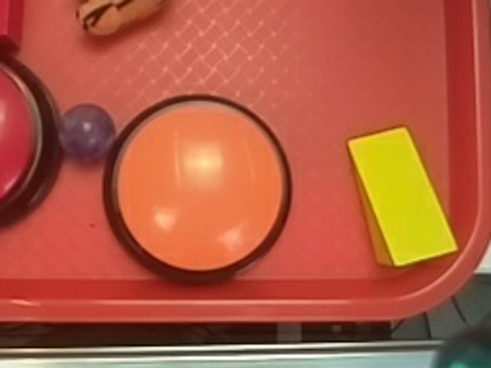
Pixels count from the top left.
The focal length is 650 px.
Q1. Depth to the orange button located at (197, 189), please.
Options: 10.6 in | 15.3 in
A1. 10.6 in

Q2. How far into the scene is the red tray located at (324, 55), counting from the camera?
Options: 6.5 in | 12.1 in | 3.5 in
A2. 12.1 in

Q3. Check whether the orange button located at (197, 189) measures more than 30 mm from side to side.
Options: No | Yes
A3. Yes

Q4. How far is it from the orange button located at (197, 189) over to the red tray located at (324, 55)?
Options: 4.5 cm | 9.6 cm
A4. 9.6 cm

